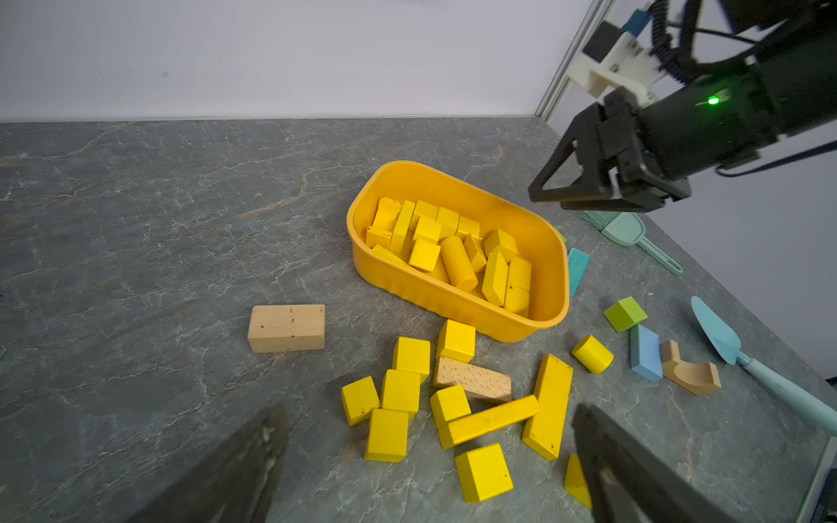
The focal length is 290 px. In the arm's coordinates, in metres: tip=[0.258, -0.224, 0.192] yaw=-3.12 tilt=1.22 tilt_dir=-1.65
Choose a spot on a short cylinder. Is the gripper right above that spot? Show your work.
Short cylinder: pixel (593, 354)
Spot straight below the gripper: (361, 491)
Gap right in the image ≈ 0.229 m
Gap up in the image ≈ 0.112 m
Image right, in the arm's axes = (cos(yaw), sin(yaw)) = (cos(-3.12), sin(-3.12)) = (-1.000, -0.022)
Image up, in the arm's axes = (-sin(yaw), cos(yaw)) = (0.022, -1.000)
Move = gap right · image right + gap up · image up = 0.229 · (-1.000, -0.022) + 0.112 · (0.022, -1.000) = (-0.227, -0.117) m
New position = tip + move = (0.258, -0.224) + (-0.227, -0.117) = (0.031, -0.341) m
Length of the move = √((-0.227)² + (-0.117)²) = 0.255 m
Lined up (within 0.02 m)? 0.255 ≥ 0.02, so no
